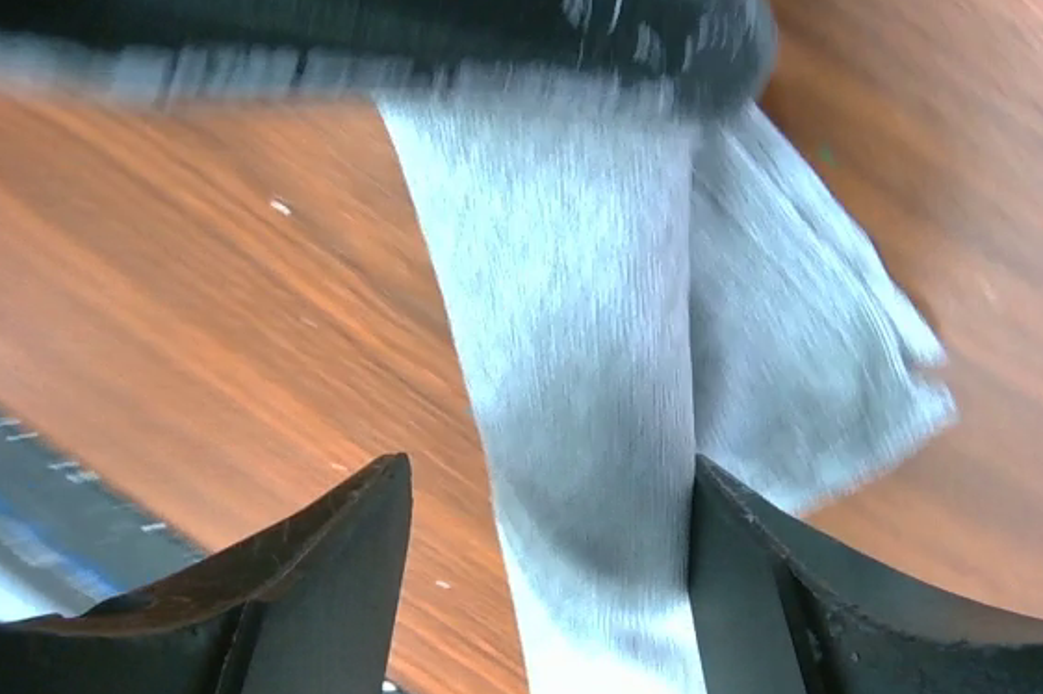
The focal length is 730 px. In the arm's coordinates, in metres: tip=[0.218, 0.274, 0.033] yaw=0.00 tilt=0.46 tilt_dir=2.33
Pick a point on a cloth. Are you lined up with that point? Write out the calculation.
Cloth: pixel (663, 294)
Spot straight below the gripper: (540, 468)
Offset right in the image: about 0.022 m
Offset up in the image: about 0.044 m
Image right, in the arm's axes = (cos(yaw), sin(yaw)) = (cos(0.00), sin(0.00)) = (1.000, 0.000)
Image up, in the arm's axes = (-sin(yaw), cos(yaw)) = (0.000, 1.000)
Move = offset right * image right + offset up * image up = 0.022 * (1.000, 0.000) + 0.044 * (0.000, 1.000) = (0.022, 0.044) m
Goal = tip + move = (0.218, 0.274) + (0.022, 0.044) = (0.240, 0.318) m
Distance to move = sqrt(0.022^2 + 0.044^2) = 0.049 m
Lined up (within 0.02 m)? 0.049 >= 0.02, so no
